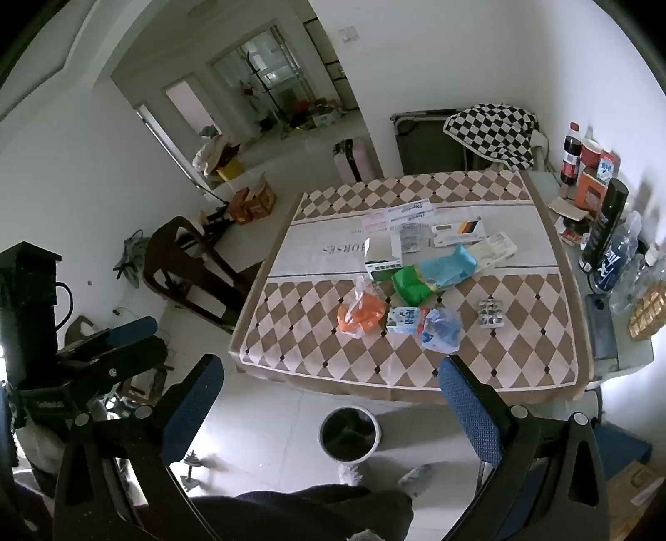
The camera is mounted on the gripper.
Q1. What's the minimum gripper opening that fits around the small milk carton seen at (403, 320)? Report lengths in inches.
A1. 2.8 inches.

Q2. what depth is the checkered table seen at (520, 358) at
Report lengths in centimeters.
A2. 36.6 centimeters.

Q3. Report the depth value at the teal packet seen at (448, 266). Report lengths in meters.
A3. 0.530 meters.

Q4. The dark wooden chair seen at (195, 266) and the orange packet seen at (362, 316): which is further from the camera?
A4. The dark wooden chair.

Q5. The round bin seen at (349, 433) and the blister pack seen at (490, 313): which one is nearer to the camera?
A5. The blister pack.

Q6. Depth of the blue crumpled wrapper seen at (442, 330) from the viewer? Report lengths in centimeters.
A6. 45.6 centimeters.

